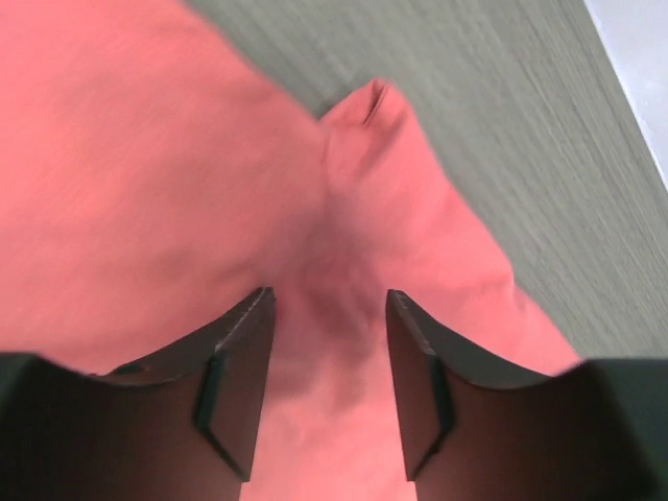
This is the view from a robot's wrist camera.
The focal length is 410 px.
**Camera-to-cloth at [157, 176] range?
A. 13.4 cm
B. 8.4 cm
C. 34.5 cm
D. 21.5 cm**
A

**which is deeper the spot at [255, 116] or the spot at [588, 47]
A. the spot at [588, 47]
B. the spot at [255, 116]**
A

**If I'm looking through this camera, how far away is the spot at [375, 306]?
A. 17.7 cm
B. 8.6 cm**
A

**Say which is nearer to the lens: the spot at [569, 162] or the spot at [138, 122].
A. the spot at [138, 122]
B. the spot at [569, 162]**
A

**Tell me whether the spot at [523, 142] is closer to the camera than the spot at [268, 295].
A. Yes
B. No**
B

